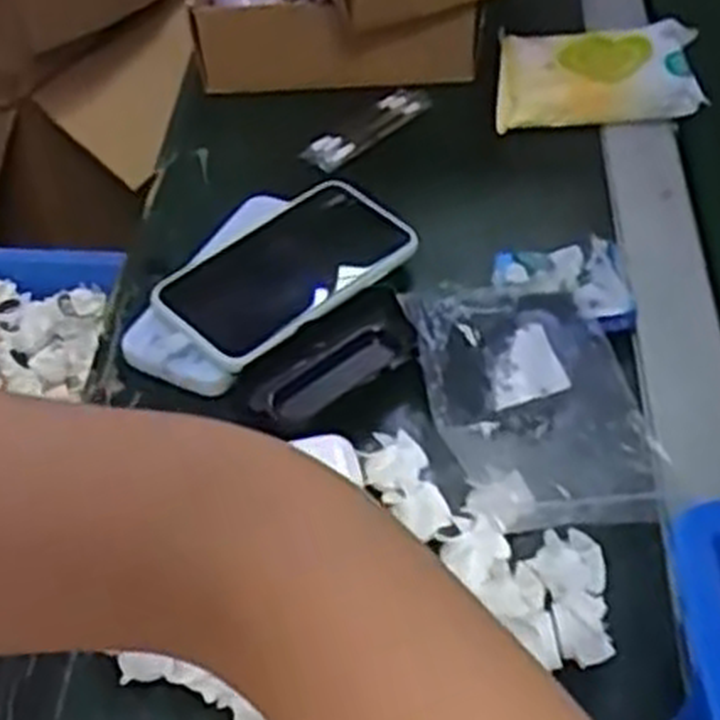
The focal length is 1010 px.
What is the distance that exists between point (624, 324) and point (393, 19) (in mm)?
271

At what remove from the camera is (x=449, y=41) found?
728 mm

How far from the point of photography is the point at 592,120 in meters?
0.714

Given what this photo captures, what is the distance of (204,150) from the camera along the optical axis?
704mm

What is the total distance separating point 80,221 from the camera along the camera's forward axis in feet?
4.806

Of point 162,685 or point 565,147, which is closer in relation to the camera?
point 162,685

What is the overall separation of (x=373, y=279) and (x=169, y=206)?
0.171 m

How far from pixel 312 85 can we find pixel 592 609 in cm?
46.3

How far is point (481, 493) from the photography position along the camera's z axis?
498 millimetres

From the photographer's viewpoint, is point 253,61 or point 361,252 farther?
point 253,61

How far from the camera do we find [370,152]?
27.61 inches

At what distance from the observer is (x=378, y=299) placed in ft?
1.894

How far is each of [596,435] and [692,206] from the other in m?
0.219

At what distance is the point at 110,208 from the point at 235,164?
0.817 meters

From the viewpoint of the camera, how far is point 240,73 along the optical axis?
2.501 ft

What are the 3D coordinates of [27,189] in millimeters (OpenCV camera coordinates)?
(-475, -244, 1424)

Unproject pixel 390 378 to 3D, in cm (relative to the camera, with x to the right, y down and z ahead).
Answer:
(1.6, 1.0, 54.0)

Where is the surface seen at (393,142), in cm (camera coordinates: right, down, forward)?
(2.3, -15.1, 71.2)

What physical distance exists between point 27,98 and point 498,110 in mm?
863

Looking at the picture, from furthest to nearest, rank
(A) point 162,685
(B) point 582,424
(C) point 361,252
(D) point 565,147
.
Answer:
(D) point 565,147
(C) point 361,252
(B) point 582,424
(A) point 162,685

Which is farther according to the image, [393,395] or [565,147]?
[565,147]

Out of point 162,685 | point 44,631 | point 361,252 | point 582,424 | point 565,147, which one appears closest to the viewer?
point 44,631

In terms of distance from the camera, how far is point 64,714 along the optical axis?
17.04 inches
